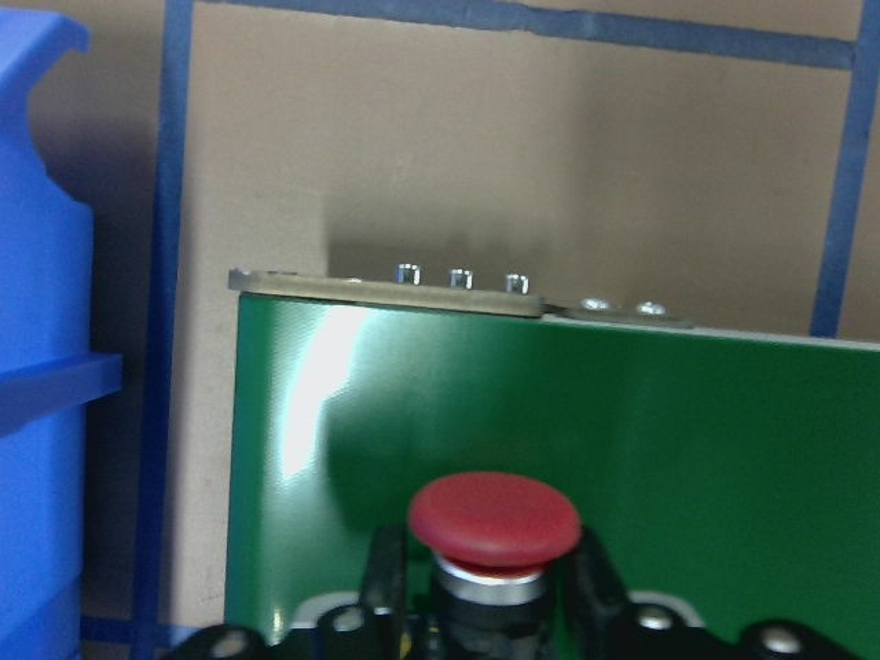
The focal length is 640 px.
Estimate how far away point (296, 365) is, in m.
0.16
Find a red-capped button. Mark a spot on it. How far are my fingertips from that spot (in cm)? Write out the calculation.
Where the fingertips would meet: pixel (493, 561), depth ≈ 16.0 cm
Red-capped button: pixel (490, 521), depth ≈ 13.8 cm
Ahead = object depth - fingertip depth = 13.8 - 16.0 = -2.2 cm
Right of the fingertips ≈ -0.2 cm
Down from the fingertips ≈ -1.6 cm
Total distance = √(ahead² + right² + down²) = √((-2.2)² + (-0.2)² + (-1.6)²) = 2.7 cm
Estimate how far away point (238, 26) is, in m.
0.22
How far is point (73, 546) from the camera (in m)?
0.23
